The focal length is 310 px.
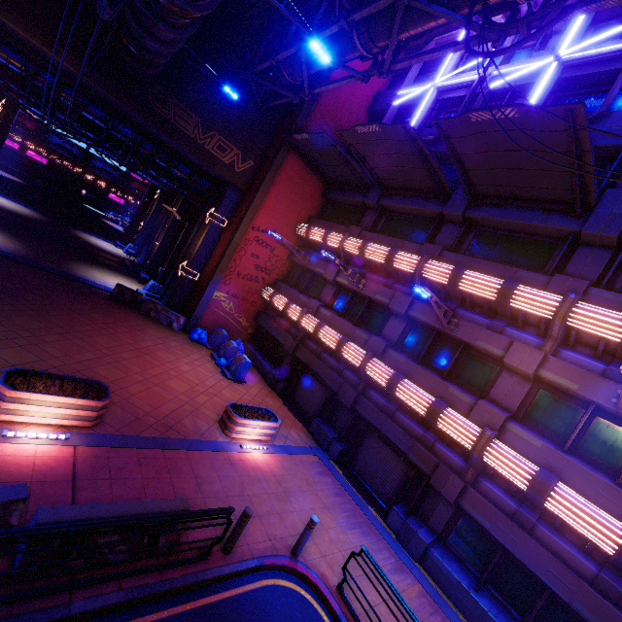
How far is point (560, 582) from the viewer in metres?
7.71

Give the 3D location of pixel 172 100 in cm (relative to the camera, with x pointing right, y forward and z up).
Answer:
(-706, 1584, 1072)

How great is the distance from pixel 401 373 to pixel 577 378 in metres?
5.22

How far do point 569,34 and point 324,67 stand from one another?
9.42 metres

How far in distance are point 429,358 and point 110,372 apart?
11887 mm

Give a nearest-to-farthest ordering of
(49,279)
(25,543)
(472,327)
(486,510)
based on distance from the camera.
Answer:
(25,543), (486,510), (472,327), (49,279)

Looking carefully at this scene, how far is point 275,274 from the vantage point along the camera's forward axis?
20703mm

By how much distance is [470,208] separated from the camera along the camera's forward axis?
42.0 ft

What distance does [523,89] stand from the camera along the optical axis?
1309 centimetres

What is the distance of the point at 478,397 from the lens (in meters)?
10.8

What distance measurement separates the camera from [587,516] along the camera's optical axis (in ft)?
24.3

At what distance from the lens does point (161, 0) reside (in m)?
7.81

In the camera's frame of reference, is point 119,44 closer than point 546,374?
No

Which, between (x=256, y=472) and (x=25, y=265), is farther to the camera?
(x=25, y=265)

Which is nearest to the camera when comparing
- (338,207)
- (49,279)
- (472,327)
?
(472,327)

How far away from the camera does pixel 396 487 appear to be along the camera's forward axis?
11.7 metres

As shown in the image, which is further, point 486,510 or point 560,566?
point 486,510

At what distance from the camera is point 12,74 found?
51.6ft

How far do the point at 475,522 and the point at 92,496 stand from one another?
10.5 meters

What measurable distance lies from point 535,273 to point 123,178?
5304cm

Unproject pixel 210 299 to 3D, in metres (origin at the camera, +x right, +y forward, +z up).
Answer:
(-6.08, 18.81, 0.68)

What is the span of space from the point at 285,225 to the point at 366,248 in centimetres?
668

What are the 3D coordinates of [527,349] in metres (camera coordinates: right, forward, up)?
(6.75, 9.70, -1.20)
